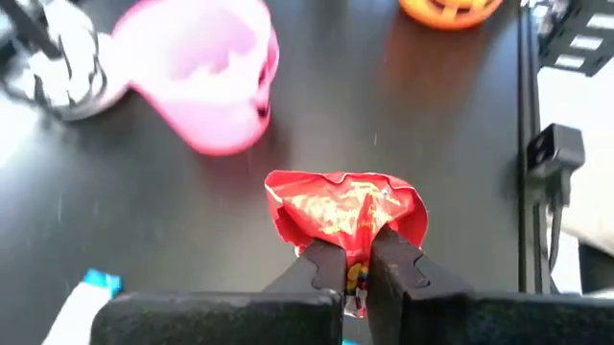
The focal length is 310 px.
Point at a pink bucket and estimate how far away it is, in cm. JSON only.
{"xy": [201, 57], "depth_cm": 36.1}
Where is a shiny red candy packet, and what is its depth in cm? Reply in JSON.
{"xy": [333, 207], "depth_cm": 9.1}
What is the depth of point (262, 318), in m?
0.035
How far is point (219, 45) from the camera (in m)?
0.356
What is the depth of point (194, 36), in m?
0.346
